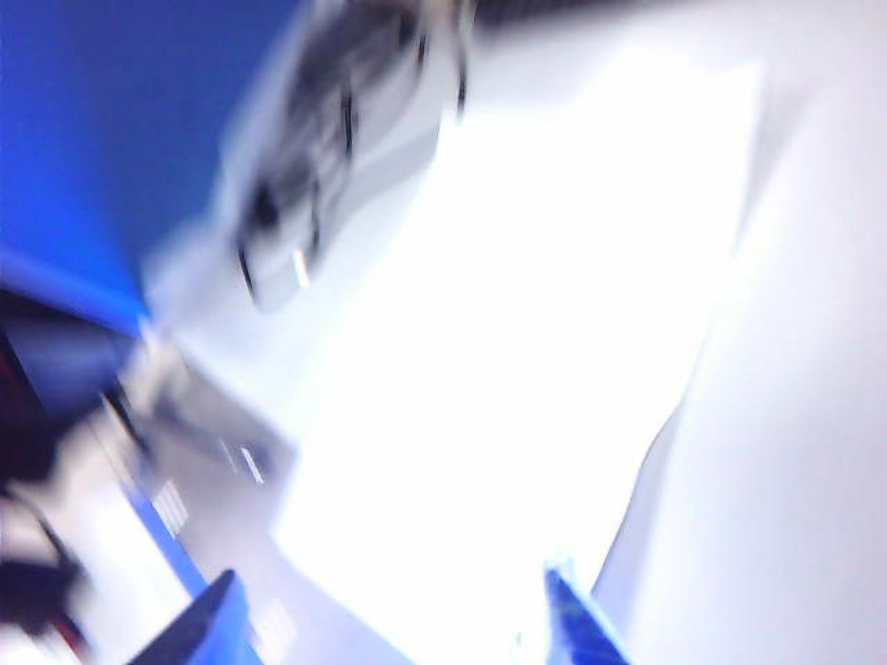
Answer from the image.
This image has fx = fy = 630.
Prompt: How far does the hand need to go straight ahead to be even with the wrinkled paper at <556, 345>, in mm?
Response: approximately 188 millimeters

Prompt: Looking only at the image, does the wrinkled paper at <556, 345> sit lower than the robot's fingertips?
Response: no

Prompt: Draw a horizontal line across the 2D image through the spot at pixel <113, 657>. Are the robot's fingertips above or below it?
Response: above

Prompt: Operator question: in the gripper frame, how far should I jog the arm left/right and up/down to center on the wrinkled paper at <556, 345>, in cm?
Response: right 5.4 centimeters, down 7.9 centimeters

